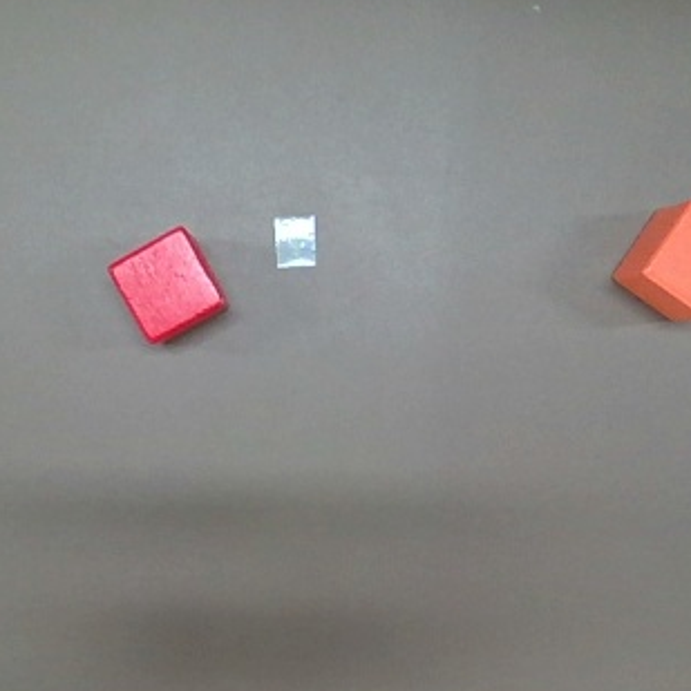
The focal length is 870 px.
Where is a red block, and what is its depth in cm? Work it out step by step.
Position in the image: (168, 287)
Edges: (145, 245), (192, 329)
Size in the image = sqrt((192 - 145)^2 + (329 - 245)^2) = 96 px
Physical size: about 5.2 cm
Depth = focal length * physical size / size in the image = 870 * 5.2 / 96 = 47.1 cm
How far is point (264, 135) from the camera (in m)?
0.517
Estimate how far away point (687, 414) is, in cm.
54.7
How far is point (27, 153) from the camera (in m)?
0.517
